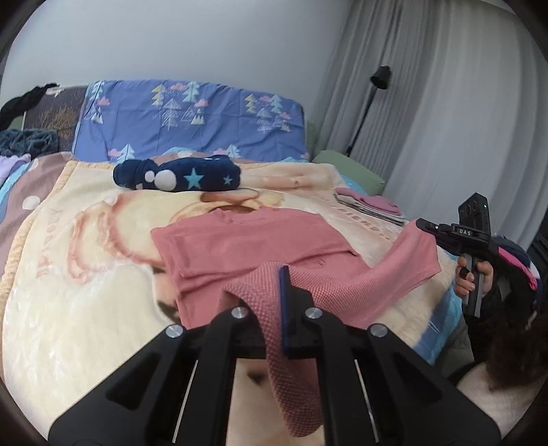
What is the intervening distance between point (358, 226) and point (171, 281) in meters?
0.48

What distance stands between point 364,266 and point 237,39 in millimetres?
1547

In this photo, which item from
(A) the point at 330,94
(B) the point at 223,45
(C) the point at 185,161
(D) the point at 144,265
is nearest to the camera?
(D) the point at 144,265

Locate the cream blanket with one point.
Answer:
[85, 274]

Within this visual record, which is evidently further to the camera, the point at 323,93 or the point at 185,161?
the point at 323,93

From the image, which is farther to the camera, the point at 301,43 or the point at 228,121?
the point at 301,43

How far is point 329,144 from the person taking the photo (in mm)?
1637

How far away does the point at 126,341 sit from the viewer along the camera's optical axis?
0.553ft

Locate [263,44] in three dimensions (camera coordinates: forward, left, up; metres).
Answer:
(1.163, 0.072, 1.270)

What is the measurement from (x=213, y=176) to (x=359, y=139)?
1257mm

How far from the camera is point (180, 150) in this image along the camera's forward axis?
0.83m

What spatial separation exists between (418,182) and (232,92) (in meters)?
1.29

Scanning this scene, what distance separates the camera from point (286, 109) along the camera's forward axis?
1.36 m

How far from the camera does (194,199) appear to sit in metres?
0.48

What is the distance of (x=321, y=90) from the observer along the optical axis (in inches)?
64.14

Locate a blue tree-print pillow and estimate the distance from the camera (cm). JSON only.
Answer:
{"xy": [192, 120], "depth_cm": 102.5}

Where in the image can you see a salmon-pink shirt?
(247,243)

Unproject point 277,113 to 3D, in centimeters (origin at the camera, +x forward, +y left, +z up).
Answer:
(132.4, -2.5, 71.5)

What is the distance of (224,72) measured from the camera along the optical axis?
1.15 metres

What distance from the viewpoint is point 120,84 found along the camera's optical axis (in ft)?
2.46

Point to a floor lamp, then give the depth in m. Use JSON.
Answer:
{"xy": [370, 102], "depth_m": 1.266}
